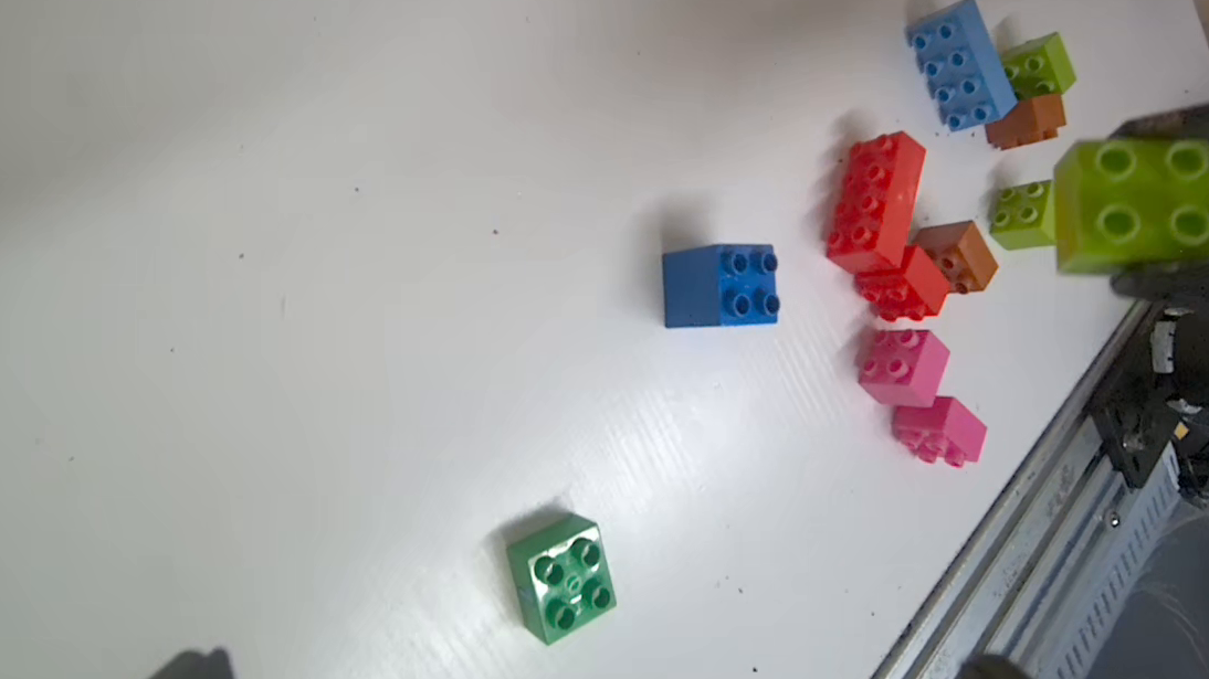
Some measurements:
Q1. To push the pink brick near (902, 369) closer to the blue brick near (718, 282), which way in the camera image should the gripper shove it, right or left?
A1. Left

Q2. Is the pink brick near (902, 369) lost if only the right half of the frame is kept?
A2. No

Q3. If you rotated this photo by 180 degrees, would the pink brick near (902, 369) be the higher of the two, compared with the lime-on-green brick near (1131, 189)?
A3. Yes

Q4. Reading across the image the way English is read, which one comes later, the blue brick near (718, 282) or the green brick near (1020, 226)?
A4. The green brick

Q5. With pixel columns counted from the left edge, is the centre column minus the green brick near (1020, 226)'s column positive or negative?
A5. Negative

